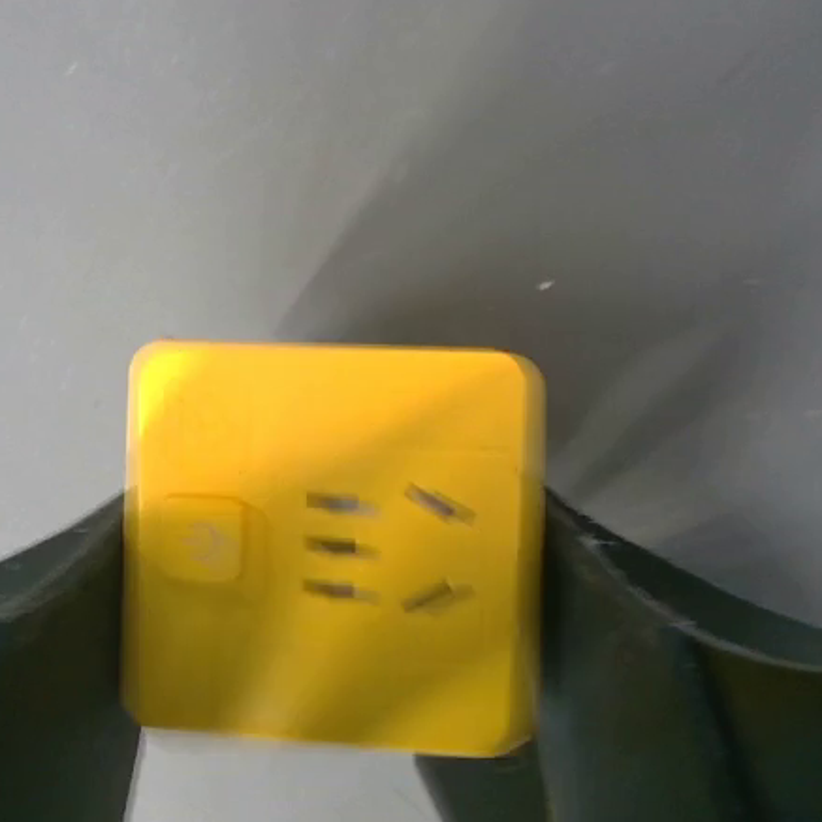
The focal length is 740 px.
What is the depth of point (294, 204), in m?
0.160
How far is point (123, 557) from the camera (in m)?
0.109
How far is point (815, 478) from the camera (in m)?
0.147
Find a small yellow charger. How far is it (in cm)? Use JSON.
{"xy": [335, 501], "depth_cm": 10.1}
